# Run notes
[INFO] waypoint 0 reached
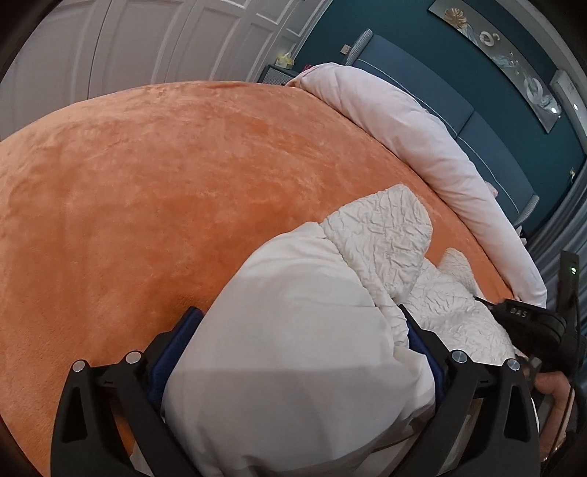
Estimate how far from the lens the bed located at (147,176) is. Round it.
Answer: It's 13cm away.
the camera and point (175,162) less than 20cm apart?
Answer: Yes
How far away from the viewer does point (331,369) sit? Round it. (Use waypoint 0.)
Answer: 6cm, roughly.
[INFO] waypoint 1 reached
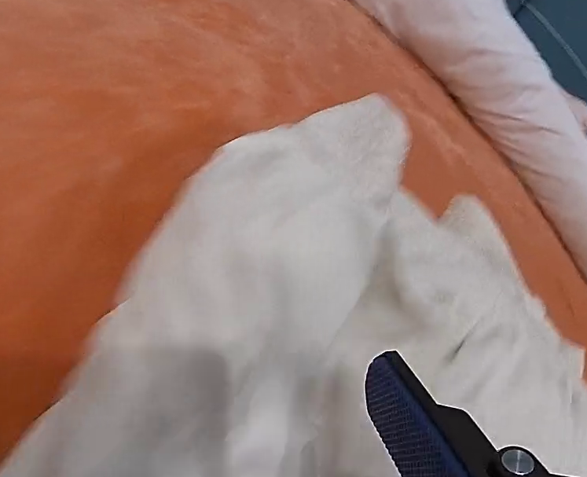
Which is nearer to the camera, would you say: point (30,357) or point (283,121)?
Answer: Point (30,357) is closer to the camera.
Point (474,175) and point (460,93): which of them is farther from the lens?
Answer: I'd go with point (460,93).
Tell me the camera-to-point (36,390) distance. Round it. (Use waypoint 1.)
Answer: That's 13cm.
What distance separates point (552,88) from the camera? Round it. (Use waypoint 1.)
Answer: About 83cm from the camera.
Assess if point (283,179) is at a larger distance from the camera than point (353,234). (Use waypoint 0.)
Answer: Yes
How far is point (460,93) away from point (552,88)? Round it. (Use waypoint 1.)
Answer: Straight line: 21cm.
